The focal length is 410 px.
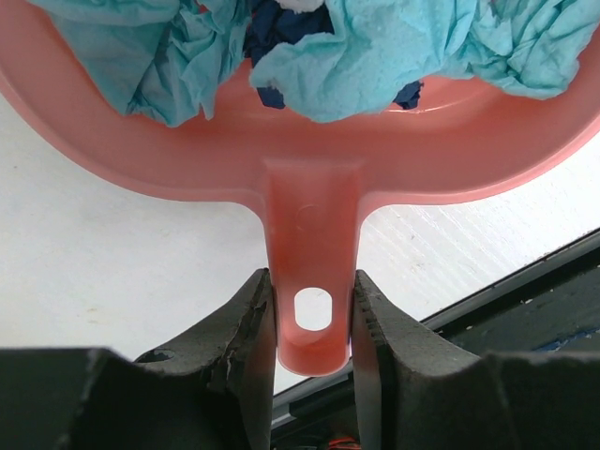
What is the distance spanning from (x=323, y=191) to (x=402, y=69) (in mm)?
36

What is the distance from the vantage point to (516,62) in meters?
0.089

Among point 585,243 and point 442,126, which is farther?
point 585,243

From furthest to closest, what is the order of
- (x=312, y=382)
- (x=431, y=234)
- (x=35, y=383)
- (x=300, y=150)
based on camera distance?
(x=312, y=382), (x=431, y=234), (x=300, y=150), (x=35, y=383)

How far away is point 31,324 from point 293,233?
20.1cm

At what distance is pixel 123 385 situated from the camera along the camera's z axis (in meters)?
0.037

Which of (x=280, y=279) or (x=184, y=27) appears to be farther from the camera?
(x=280, y=279)

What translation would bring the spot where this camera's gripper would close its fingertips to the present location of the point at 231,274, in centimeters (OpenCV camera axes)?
(-4.1, 0.5, 6.3)

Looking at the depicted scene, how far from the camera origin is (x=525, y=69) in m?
0.089

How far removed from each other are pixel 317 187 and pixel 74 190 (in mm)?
119

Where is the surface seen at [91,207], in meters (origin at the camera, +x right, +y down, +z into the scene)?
(-0.091, -0.008, 0.181)

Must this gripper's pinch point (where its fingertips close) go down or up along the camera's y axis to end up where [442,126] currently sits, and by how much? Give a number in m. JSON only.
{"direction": "up", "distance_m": 0.048}

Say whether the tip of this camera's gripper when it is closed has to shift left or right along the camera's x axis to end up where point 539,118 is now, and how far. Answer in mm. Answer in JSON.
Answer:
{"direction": "right", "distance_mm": 53}

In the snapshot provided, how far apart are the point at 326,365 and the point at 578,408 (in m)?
0.109

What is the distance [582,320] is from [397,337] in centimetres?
24.0

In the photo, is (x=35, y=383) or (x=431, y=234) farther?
(x=431, y=234)

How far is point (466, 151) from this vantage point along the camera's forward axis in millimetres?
108

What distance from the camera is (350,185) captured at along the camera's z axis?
10.7 cm

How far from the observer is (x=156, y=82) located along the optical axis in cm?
10.6

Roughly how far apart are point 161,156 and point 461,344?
0.236m

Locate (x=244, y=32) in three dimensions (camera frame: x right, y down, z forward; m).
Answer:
(-0.013, -0.046, 0.099)

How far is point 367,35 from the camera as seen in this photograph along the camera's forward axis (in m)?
0.084

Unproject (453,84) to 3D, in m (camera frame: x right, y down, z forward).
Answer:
(0.043, -0.039, 0.113)

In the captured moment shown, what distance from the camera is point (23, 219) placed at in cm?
18.4

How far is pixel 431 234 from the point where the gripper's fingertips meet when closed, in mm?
78

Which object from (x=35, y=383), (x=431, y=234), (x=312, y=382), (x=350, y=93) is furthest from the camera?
(x=312, y=382)

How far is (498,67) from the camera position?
93 millimetres
